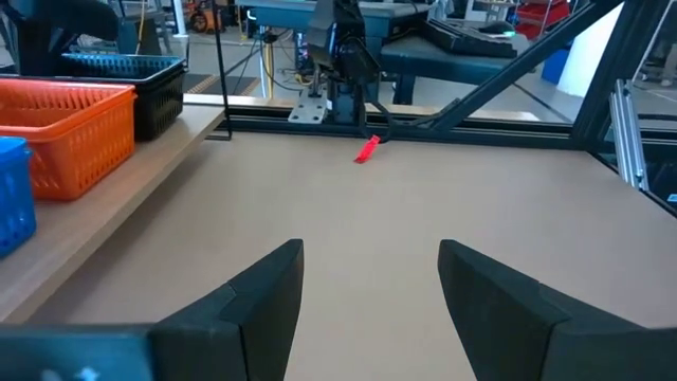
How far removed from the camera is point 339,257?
1.077ft

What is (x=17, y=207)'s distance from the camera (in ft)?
0.709

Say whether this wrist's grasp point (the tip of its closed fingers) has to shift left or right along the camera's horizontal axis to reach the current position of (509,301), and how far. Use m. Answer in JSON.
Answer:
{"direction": "right", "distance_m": 0.024}

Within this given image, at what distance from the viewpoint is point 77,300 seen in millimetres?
263

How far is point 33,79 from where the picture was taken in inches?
12.56

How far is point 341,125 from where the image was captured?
20.90 inches

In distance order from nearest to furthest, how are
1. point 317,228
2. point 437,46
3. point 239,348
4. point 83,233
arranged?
point 239,348, point 83,233, point 317,228, point 437,46

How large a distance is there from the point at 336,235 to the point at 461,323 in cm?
26.8

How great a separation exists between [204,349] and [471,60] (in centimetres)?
86.9

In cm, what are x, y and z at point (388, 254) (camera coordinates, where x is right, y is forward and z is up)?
(4.6, 33.7, -5.9)

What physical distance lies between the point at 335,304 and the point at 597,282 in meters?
0.245

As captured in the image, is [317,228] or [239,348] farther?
[317,228]

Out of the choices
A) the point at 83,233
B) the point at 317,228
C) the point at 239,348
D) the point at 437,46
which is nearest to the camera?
the point at 239,348

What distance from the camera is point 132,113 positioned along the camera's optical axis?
1.076 ft

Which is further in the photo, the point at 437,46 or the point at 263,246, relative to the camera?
the point at 437,46

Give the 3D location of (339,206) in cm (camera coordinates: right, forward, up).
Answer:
(-0.3, 39.6, -1.5)

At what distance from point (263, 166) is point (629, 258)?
42.9 centimetres

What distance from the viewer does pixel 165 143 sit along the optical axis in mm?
380

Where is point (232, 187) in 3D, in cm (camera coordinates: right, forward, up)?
(-13.4, 41.9, 0.8)

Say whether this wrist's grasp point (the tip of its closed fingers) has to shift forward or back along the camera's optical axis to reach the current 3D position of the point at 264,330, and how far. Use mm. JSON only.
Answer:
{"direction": "back", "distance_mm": 40}

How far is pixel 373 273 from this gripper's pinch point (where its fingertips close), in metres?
0.212

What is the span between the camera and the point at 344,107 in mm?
515

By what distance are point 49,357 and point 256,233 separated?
32.0 centimetres

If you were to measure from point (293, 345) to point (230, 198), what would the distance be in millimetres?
208

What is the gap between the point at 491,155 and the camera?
21.12 inches

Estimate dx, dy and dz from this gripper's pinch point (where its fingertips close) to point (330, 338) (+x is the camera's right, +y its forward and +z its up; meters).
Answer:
(-0.018, 0.145, -0.088)

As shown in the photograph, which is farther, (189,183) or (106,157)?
(189,183)
